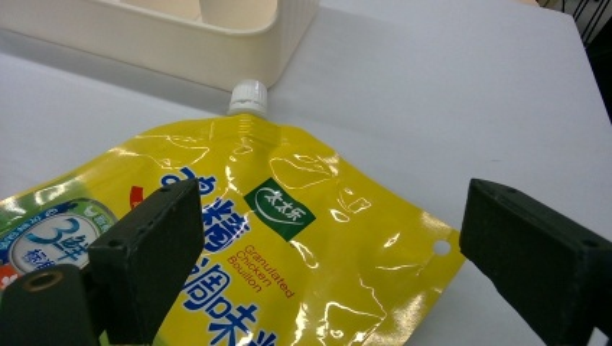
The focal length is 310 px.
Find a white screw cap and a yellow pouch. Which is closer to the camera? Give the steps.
White screw cap: at (248, 94), depth ≈ 16.7 cm
Yellow pouch: at (319, 271), depth ≈ 13.2 cm
Depths: 13.2 < 16.7
Closer to the camera: yellow pouch
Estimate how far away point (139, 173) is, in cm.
14.5
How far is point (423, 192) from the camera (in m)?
0.167
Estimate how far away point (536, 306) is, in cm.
7.0
